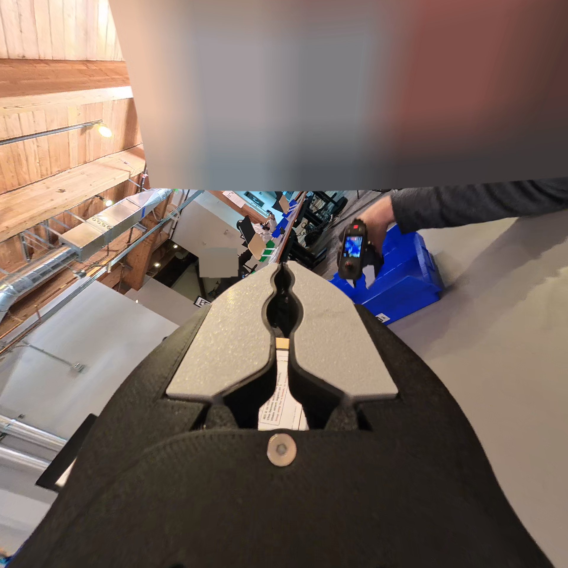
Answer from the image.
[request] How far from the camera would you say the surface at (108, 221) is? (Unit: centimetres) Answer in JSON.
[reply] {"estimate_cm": 324.0}
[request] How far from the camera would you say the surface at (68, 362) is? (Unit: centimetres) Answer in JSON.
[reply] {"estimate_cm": 355.7}
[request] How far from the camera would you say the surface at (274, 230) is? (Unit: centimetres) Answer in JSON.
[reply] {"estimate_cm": 361.9}
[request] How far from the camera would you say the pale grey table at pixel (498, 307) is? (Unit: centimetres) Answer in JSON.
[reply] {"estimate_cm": 39.2}
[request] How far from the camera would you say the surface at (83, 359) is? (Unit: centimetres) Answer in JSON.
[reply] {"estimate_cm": 367.4}
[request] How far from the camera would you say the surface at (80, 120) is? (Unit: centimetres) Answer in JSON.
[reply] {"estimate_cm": 282.2}
